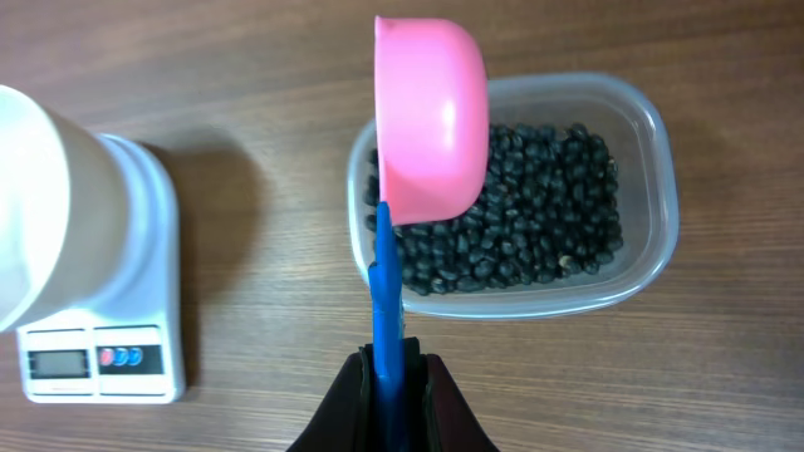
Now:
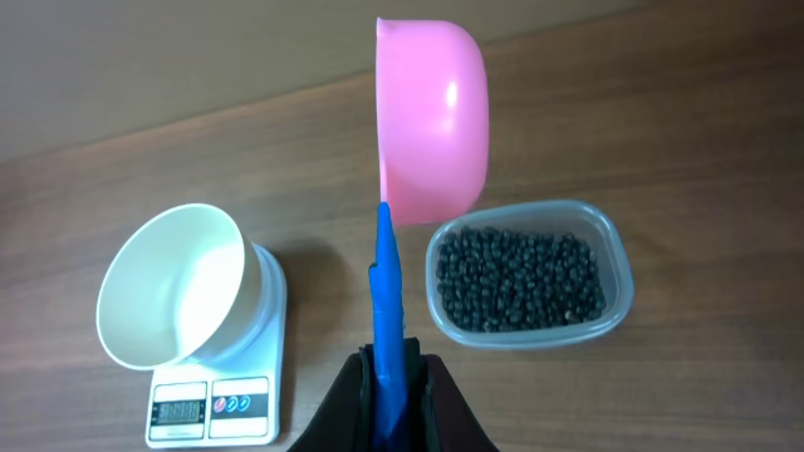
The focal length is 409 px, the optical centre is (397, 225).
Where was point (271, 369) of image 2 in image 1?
[163, 314]
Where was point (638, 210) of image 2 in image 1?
[691, 82]
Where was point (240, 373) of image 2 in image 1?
[124, 320]
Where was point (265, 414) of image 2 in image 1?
[162, 371]
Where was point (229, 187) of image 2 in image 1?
[85, 48]
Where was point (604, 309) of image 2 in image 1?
[619, 252]
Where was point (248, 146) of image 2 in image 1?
out of view
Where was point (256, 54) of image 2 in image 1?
out of view
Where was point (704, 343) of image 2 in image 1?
[753, 291]
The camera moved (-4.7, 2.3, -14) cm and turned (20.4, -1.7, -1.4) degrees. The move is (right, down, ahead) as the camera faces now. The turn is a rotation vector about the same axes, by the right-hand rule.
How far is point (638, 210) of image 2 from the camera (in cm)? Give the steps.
Match in image 1: (691, 82)
Lens distortion: small
Corrected for the turn = (691, 82) rotated by (-20.4, 1.7, 1.4) degrees = (695, 239)
Disparity in x = 695 - 638 = 57 px
Pixels from centre = 695 - 397 = 298 px
Depth = (focal length * move right - pixels from centre * move ahead) / disparity = (409 * (-4.7) - 298 * (-14)) / 57 = (-1922.3 - (-4172)) / 57 = 2249.7 / 57 = 39.5 cm
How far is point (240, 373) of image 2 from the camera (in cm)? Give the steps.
Match in image 1: (124, 320)
Lens distortion: small
Corrected for the turn = (124, 320) rotated by (-20.4, 1.7, 1.4) degrees = (95, 483)
Disparity in x = 95 - 240 = -145 px
Pixels from centre = 95 - 397 = -302 px
Depth = (focal length * move right - pixels from centre * move ahead) / disparity = (409 * (-4.7) - (-302) * (-14)) / (-145) = (-1922.3 - 4228) / (-145) = -6150.3 / (-145) = 42.4 cm
